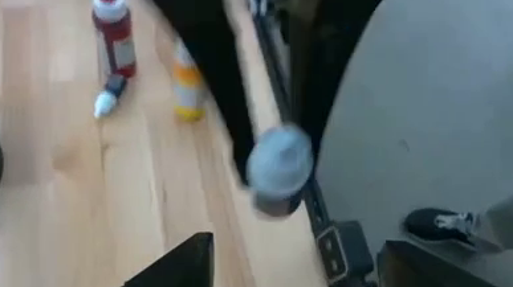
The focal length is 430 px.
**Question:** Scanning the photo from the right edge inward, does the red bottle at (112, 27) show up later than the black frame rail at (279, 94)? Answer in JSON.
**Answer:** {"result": "yes"}

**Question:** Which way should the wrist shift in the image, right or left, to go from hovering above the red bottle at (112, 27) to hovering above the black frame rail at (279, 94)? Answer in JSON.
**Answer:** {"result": "right"}

